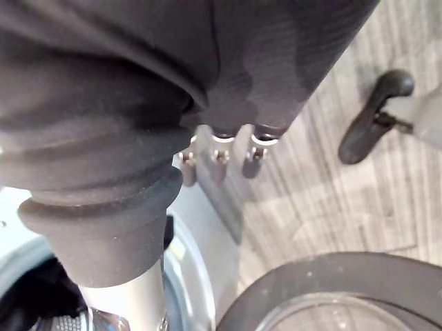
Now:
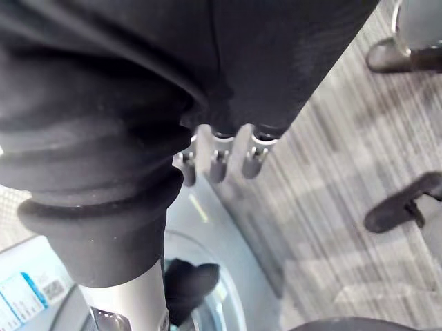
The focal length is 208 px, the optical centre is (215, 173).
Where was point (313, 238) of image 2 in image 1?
[277, 175]
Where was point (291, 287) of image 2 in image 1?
[250, 231]
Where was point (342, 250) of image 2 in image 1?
[306, 184]
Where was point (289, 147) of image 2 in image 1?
hidden
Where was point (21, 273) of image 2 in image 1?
out of view
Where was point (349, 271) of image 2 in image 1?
[310, 206]
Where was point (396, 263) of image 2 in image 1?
[359, 191]
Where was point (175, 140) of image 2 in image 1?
on the gripper
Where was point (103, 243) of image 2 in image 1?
on the gripper
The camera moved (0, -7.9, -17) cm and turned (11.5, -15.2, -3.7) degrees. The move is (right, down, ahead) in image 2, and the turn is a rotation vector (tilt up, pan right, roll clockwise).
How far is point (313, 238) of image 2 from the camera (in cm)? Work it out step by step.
Same point in image 1: (277, 175)
Lens distortion: small
Without the rotation = (277, 175) rotated by (-11.5, 15.2, 3.7) degrees = (345, 227)
Disparity in x = 345 - 313 = 32 px
Pixels from centre = 345 - 215 = 130 px
Depth = (focal length * move right - pixels from centre * move ahead) / disparity = (208 * 0 - 130 * (-17)) / 32 = (0 - (-2210)) / 32 = 2210 / 32 = 69.1 cm
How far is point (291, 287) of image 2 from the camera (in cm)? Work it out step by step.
Same point in image 1: (250, 231)
Lens distortion: small
Without the rotation = (250, 231) rotated by (-11.5, 15.2, 3.7) degrees = (311, 292)
Disparity in x = 311 - 291 = 20 px
Pixels from centre = 311 - 215 = 96 px
Depth = (focal length * move right - pixels from centre * move ahead) / disparity = (208 * 0 - 96 * (-17)) / 20 = (0 - (-1632)) / 20 = 1632 / 20 = 81.6 cm
